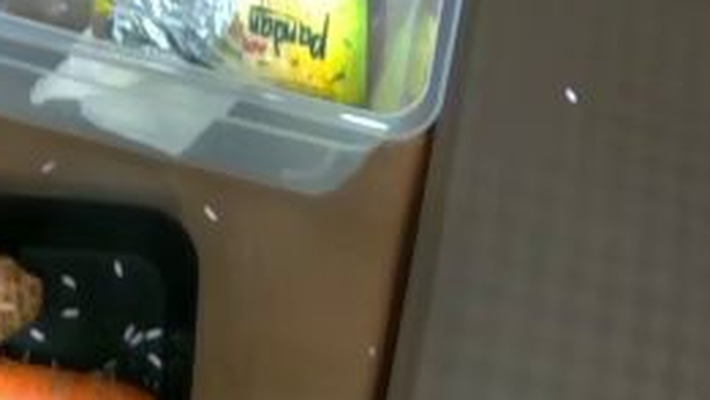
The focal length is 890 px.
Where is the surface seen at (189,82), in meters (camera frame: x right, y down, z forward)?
(-0.058, -0.040, 0.301)

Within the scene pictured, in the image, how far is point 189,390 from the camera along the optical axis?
13.00 inches

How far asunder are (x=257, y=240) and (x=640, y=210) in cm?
18.8

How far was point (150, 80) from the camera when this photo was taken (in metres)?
0.305

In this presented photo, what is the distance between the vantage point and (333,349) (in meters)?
0.379

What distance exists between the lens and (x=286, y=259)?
386 millimetres

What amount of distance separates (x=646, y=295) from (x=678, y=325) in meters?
0.020

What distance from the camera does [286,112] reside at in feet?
1.012

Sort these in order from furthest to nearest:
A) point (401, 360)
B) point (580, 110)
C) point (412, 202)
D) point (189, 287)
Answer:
point (580, 110) > point (412, 202) > point (401, 360) > point (189, 287)

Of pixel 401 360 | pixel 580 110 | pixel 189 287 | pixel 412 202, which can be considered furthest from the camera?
pixel 580 110

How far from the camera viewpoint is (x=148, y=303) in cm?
36.2

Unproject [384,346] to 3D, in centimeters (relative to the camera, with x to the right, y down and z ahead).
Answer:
(1.2, 6.4, 38.5)

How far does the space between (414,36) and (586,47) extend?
0.146 m

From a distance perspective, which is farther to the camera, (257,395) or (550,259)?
(550,259)

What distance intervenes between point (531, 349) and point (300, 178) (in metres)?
0.128

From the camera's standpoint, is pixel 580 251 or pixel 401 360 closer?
pixel 401 360

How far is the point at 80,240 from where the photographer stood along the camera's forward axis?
356 millimetres

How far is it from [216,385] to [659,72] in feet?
0.915

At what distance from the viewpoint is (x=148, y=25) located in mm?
362

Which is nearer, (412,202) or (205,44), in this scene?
(205,44)

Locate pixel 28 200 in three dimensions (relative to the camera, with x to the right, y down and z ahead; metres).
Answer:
(-0.128, 0.000, 0.334)

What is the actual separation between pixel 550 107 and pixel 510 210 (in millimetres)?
62

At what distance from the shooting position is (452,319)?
0.395 meters
